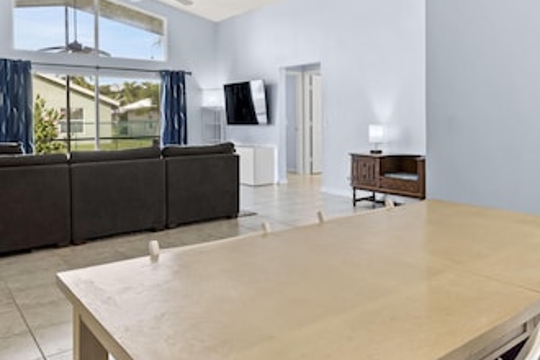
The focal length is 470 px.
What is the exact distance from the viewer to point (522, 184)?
8.86 ft

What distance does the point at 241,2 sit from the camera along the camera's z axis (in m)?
8.72

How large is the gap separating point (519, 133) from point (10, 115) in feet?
28.0

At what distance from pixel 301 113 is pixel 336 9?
248cm

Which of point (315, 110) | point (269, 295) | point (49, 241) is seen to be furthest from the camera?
point (315, 110)

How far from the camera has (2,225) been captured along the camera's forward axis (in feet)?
14.6

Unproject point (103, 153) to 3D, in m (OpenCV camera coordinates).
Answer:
(-1.51, -0.29, 4.85)

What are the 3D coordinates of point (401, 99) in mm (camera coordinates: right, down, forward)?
(1788, -1091, 6022)

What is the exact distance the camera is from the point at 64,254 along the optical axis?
14.8ft

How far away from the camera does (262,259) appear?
1455 millimetres

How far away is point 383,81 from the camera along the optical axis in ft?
20.5

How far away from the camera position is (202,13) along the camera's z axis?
1004 cm

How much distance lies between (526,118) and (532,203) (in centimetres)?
53

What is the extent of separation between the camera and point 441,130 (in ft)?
10.6

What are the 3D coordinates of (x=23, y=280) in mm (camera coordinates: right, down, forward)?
(-1685, 678, 3886)

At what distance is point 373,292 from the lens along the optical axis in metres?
1.13

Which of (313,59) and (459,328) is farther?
(313,59)

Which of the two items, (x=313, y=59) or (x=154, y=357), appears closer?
(x=154, y=357)

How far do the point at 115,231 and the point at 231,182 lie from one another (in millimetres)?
1249

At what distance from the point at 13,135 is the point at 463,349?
9325mm

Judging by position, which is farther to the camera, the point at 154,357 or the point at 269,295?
the point at 269,295

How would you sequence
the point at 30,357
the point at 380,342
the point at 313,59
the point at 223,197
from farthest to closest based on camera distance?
the point at 313,59, the point at 223,197, the point at 30,357, the point at 380,342

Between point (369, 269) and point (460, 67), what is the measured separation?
88.7 inches
